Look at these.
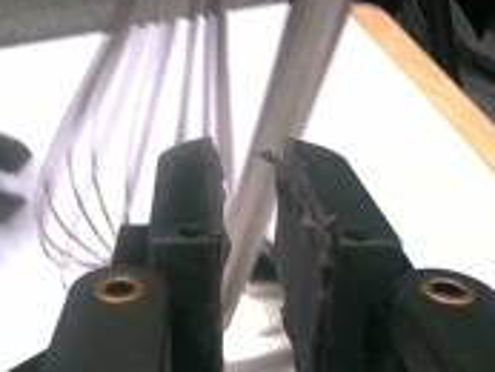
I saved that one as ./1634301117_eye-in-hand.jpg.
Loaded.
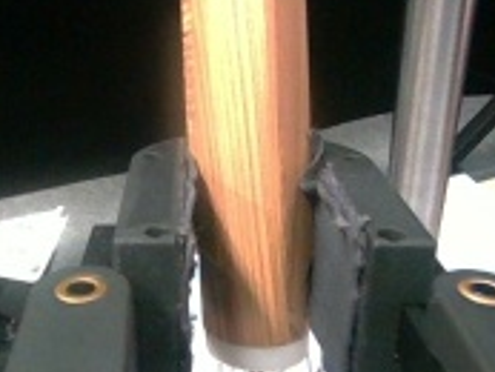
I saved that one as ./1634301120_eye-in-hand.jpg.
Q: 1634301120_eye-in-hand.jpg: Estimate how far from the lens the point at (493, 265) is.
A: Roughly 52.5 cm.
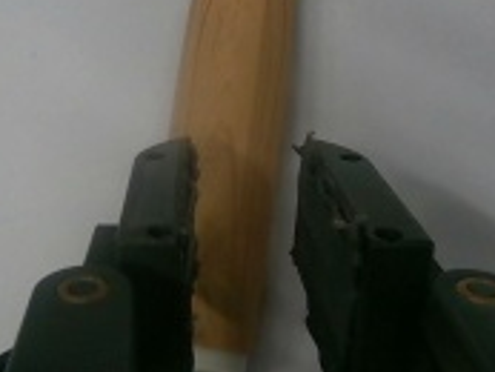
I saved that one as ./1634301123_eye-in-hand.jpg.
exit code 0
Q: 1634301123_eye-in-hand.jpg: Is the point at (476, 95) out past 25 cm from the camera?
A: no
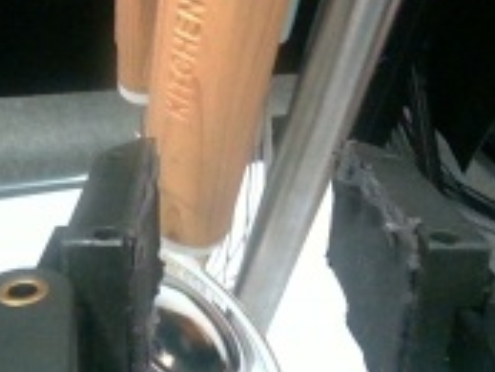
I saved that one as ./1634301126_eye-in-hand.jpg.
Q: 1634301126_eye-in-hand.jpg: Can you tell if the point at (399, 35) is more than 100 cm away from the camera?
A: yes
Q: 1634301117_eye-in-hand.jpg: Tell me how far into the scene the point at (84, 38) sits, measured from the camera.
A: The depth is 48.6 cm.
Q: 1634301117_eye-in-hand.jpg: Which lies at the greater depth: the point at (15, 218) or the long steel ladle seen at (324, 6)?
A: I'd go with the point at (15, 218).
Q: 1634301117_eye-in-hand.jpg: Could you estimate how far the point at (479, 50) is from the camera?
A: That's 164.2 cm.
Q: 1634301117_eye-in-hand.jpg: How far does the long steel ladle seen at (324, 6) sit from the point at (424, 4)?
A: About 144.8 cm, straight-line.
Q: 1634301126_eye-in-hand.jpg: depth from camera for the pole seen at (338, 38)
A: I'd say 15.4 cm.
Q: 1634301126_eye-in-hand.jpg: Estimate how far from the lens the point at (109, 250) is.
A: Depth: 7.1 cm.
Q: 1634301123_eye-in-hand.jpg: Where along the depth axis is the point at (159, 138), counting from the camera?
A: The point at (159, 138) sits about 14.3 cm away.
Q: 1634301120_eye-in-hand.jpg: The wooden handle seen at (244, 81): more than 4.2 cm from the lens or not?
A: yes
